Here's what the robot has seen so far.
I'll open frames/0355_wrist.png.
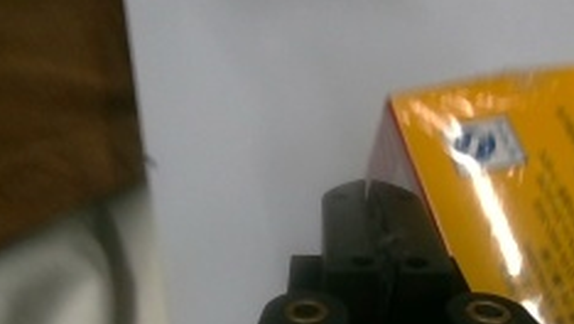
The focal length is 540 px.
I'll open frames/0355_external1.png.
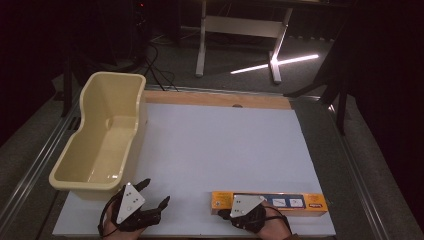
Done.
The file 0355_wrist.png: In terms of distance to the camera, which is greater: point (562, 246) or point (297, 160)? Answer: That would be point (297, 160).
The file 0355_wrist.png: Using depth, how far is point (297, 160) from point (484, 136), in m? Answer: 0.072 m or so.
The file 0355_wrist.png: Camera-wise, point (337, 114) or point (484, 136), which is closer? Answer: Point (484, 136) is the nearer one.
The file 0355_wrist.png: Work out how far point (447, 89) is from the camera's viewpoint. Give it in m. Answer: Point (447, 89) sits about 0.108 m away.
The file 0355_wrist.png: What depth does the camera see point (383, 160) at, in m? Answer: That's 0.106 m.
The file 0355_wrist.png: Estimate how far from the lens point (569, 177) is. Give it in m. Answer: I'd estimate 0.097 m.
